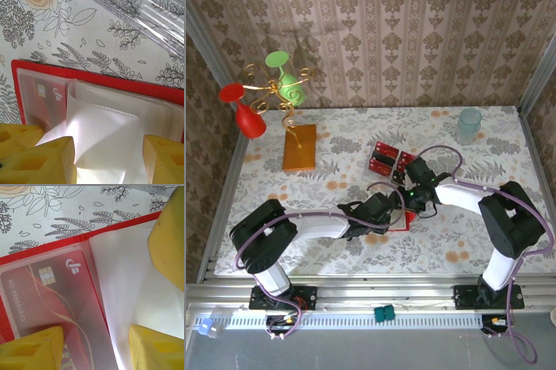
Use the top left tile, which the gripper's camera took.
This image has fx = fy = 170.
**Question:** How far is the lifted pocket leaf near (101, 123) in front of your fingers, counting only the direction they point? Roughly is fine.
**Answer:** 0.02 m

